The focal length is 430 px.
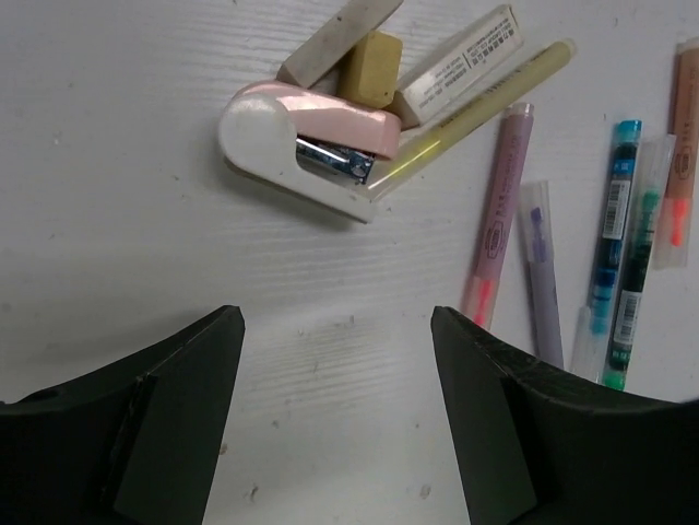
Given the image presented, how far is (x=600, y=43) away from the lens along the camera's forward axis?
0.204 m

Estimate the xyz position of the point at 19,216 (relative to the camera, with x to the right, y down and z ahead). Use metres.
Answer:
(-0.116, -0.018, 0.147)

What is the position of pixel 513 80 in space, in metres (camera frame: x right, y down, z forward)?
(0.071, -0.082, 0.186)

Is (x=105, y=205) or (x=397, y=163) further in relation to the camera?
(x=397, y=163)

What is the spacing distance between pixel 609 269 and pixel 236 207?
0.626ft

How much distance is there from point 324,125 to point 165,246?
7.6cm

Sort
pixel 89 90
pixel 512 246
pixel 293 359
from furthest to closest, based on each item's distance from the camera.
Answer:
pixel 512 246
pixel 293 359
pixel 89 90

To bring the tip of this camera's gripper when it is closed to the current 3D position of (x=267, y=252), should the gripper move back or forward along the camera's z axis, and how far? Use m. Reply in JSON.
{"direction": "forward", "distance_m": 0.026}

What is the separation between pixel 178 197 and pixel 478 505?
14.1cm

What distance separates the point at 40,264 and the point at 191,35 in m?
0.099

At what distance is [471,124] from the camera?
0.183 meters

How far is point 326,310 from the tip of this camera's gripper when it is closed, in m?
0.038

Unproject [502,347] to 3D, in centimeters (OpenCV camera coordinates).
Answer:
(3.6, 1.9, 10.3)

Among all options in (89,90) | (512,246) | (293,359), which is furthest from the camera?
(512,246)

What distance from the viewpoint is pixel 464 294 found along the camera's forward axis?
0.679 ft

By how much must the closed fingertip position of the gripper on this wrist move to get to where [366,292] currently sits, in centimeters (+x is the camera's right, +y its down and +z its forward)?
(1.2, -0.6, 4.2)

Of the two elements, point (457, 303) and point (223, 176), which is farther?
point (457, 303)

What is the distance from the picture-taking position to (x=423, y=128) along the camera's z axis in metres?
0.183

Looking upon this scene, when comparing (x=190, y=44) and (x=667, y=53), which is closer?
(x=190, y=44)

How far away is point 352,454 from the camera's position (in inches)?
8.05

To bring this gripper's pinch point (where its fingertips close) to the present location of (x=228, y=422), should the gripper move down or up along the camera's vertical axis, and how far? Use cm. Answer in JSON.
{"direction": "down", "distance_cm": 5.0}

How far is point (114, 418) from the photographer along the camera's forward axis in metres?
0.069

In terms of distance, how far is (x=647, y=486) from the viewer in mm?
47

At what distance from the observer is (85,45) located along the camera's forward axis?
14.4 centimetres

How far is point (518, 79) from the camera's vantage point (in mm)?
186

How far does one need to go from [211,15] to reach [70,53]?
0.049m

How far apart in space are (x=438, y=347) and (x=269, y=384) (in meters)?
0.083
